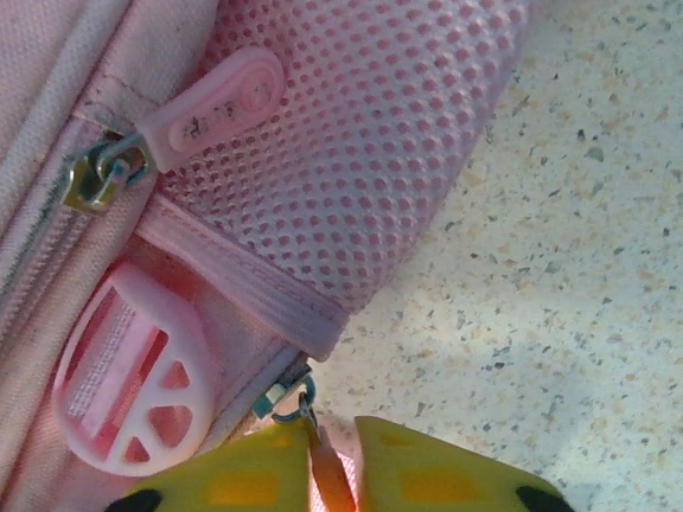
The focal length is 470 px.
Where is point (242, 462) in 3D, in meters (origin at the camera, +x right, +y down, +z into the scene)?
(-0.015, 0.032, 0.070)

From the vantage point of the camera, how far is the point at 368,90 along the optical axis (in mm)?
104

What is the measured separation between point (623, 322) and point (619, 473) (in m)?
0.049

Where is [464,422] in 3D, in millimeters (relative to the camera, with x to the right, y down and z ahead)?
(38, 52, 145)

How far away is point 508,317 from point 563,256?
2.5cm

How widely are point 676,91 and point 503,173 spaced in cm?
5.4

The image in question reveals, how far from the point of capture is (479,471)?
0.223 feet

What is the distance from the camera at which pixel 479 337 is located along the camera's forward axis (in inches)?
5.63

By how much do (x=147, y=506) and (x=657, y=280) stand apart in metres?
0.149

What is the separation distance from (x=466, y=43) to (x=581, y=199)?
0.214ft

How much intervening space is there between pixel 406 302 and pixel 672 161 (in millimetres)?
89

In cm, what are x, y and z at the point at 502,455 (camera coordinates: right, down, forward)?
(5.1, 6.3, 14.6)

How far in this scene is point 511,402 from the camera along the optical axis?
14.5cm

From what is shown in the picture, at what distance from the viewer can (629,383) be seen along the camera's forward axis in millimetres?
144

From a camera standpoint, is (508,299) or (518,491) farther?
(508,299)

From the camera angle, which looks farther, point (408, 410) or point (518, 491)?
point (408, 410)

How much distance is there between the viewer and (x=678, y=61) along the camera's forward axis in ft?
0.448

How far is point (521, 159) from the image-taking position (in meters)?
0.139

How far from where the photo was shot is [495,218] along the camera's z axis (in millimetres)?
140

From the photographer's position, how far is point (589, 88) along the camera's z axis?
0.450 feet

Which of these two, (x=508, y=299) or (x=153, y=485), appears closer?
(x=153, y=485)
